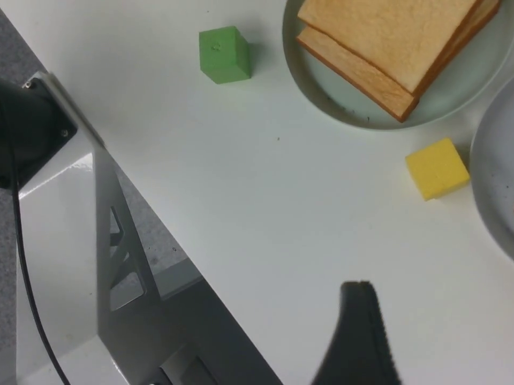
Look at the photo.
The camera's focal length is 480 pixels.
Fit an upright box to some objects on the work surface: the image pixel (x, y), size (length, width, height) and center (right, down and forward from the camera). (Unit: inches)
green cube: [224, 58], [1.5, 1.4, 1.4], [-1.0, -4.7, 17.3] in

